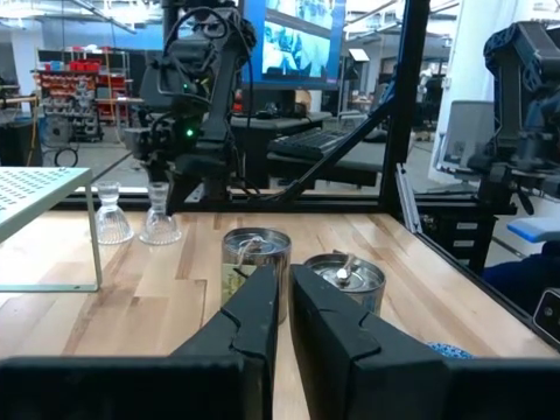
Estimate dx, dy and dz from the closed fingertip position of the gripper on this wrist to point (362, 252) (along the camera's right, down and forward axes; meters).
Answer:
(0.120, 0.043, 0.463)

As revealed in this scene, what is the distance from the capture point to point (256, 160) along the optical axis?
0.915 m

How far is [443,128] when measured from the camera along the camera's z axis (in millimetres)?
2726

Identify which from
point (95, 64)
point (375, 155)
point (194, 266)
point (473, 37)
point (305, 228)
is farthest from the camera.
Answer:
point (95, 64)

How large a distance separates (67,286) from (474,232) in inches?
27.73

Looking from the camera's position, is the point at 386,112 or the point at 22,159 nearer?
the point at 386,112

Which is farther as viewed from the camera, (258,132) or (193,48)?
(258,132)

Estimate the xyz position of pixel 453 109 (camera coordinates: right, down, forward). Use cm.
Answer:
(112.0, -65.6, 255.1)

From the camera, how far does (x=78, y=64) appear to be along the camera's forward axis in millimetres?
3173

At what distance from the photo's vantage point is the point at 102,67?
326.7 centimetres

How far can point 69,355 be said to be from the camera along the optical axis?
0.319 m

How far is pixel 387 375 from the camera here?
0.049 m

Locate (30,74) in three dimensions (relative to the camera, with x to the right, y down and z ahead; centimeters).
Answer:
(-222.7, -121.6, 319.0)

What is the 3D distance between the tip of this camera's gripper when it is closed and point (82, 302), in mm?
372

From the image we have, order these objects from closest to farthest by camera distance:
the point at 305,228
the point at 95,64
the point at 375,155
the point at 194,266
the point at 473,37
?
the point at 194,266 < the point at 305,228 < the point at 375,155 < the point at 473,37 < the point at 95,64

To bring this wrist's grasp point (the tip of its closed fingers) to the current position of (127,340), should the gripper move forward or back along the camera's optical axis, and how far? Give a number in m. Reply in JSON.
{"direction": "forward", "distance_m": 0.232}

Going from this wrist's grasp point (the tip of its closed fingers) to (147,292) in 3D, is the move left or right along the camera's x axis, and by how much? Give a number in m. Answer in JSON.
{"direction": "left", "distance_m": 0.156}

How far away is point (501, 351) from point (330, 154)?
497mm

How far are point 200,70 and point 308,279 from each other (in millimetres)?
483

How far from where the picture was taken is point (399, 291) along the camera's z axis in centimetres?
47.4

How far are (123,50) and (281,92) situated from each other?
278.1cm

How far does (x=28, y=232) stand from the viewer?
1.820 feet

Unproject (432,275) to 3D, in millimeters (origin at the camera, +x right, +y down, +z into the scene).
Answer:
(200, 88, 516)

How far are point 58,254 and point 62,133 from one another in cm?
330.2

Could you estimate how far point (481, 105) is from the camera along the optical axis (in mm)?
2485

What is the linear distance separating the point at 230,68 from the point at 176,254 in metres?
0.281
